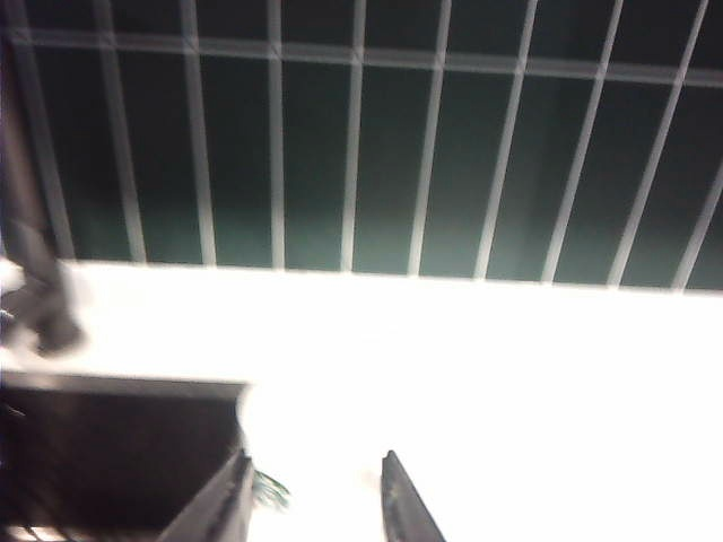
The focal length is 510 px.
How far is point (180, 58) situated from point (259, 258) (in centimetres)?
21.6

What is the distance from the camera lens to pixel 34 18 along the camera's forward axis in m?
0.466

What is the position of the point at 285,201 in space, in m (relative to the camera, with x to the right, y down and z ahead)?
(-0.088, -0.072, 0.547)

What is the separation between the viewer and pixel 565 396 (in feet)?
1.682

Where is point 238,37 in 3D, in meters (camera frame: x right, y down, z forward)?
(-0.118, -0.213, 0.474)

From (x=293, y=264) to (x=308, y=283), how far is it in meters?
0.028

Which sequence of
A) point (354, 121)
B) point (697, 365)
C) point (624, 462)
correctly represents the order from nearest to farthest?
point (624, 462) → point (354, 121) → point (697, 365)

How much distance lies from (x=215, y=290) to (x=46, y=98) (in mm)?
251

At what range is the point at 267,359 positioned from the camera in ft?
1.756

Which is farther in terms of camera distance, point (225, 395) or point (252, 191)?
point (252, 191)

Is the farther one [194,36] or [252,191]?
[252,191]

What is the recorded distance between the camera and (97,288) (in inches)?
23.13

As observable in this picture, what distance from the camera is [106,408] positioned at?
475 mm

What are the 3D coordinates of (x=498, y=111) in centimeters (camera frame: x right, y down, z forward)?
(12.9, -15.6, 50.6)

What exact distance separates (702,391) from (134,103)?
0.644m

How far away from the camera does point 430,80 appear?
0.492 metres

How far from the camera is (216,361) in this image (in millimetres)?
528

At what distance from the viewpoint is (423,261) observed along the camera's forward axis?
0.586 meters

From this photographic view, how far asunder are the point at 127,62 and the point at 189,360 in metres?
0.294

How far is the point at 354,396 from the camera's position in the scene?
0.495 metres

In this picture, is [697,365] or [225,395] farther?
[697,365]

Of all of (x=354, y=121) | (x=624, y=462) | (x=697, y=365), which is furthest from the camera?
(x=697, y=365)

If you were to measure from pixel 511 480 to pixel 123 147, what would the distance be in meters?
0.481
